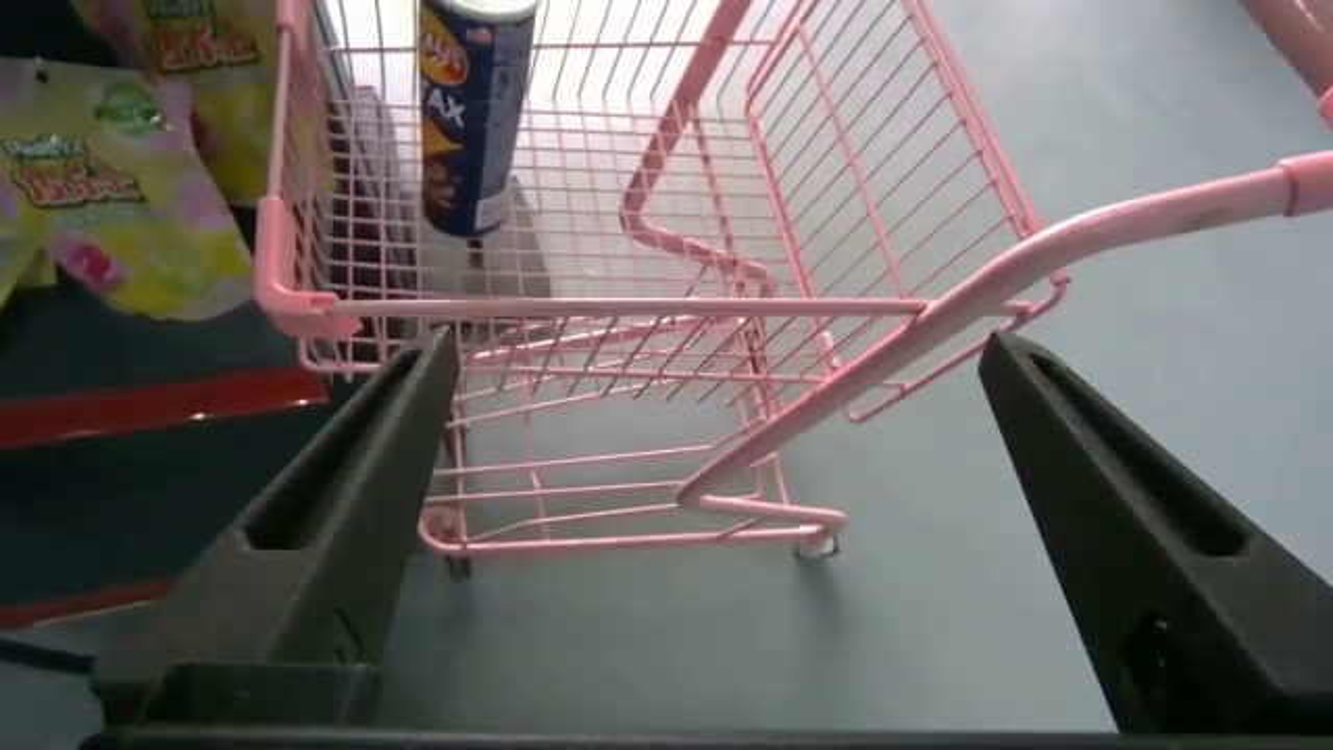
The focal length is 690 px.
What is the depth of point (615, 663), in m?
1.00
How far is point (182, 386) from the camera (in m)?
0.56
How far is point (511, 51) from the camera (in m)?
0.41
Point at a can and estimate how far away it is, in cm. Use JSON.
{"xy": [473, 44], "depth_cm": 39.3}
